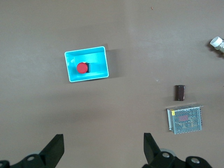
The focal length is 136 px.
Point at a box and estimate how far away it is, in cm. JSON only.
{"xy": [101, 63], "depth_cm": 54.8}
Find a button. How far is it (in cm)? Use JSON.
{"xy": [82, 68], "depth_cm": 47.4}
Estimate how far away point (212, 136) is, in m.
0.577
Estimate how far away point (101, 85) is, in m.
0.562
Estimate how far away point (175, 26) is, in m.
0.521
